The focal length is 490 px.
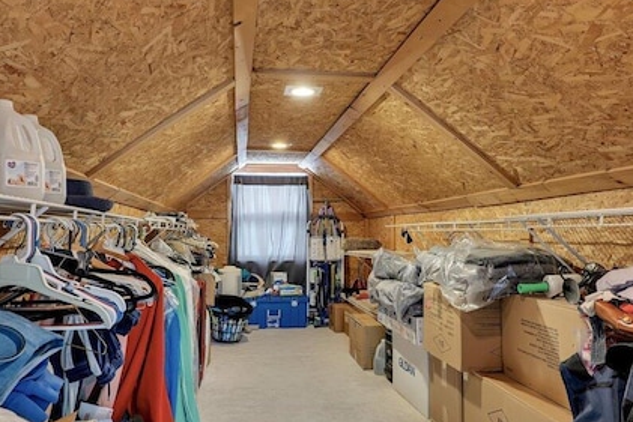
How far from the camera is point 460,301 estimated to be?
8.35 ft

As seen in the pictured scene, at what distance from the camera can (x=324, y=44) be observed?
8.29ft

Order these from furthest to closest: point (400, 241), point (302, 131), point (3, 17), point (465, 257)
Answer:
1. point (400, 241)
2. point (302, 131)
3. point (465, 257)
4. point (3, 17)

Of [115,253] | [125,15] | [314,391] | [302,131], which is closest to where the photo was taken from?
[125,15]

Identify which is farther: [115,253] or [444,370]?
[444,370]

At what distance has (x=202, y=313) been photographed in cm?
380

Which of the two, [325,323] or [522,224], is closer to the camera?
[522,224]

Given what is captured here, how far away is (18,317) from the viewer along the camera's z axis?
1016 mm

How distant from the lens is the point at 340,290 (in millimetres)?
6832

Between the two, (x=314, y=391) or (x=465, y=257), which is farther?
(x=314, y=391)

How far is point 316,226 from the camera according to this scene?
272 inches

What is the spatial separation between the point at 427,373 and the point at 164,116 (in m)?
2.32

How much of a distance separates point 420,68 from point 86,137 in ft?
5.67

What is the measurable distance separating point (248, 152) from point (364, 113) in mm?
2442

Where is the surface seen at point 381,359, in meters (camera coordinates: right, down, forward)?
(0.57, 1.32, 4.23)

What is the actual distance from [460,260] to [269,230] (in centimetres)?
492

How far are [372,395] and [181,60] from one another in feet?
9.00

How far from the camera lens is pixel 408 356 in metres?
3.59

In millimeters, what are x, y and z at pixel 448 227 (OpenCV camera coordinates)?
(1158, 149, 4233)

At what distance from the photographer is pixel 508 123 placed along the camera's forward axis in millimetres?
2591

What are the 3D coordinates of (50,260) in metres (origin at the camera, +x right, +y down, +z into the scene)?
(-0.83, 0.16, 1.52)

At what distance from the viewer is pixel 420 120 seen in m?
3.27

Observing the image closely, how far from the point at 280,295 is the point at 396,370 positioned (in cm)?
292
